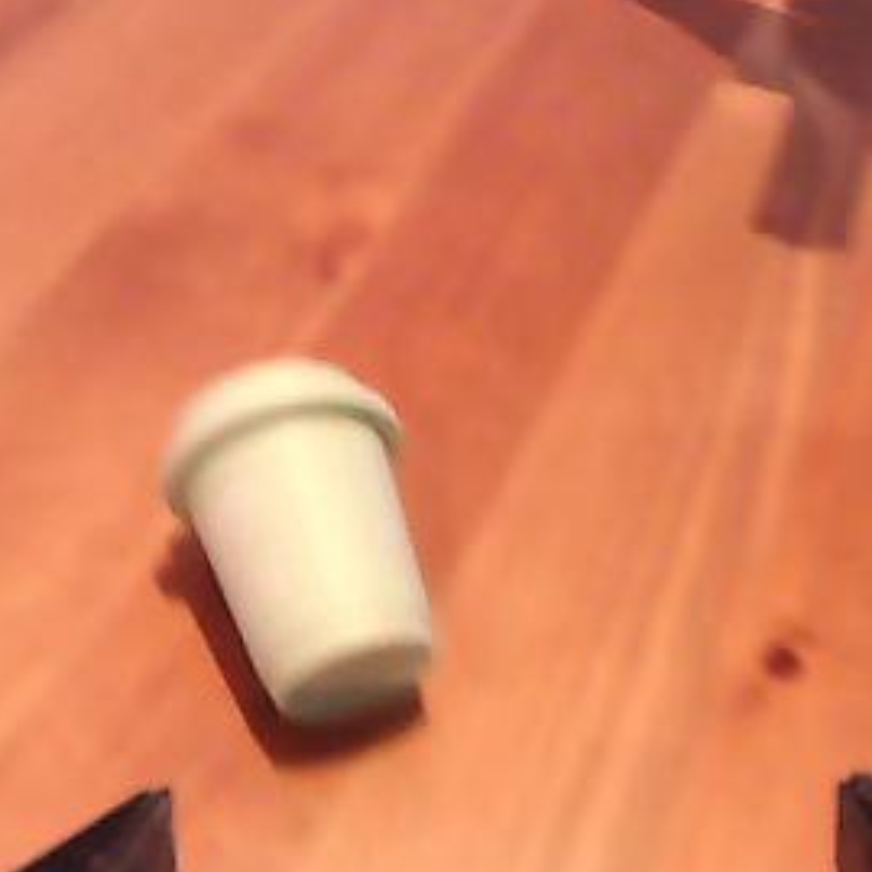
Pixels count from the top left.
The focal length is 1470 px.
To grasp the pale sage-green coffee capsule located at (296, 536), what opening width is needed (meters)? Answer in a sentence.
In reality, the pale sage-green coffee capsule located at (296, 536) is 0.029 m wide.
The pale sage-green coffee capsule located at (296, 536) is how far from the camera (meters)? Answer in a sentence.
Relative to the camera, the pale sage-green coffee capsule located at (296, 536) sits at a depth of 0.202 m.
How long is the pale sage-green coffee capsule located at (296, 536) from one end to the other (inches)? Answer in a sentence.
The overall length of the pale sage-green coffee capsule located at (296, 536) works out to 2.1 in.
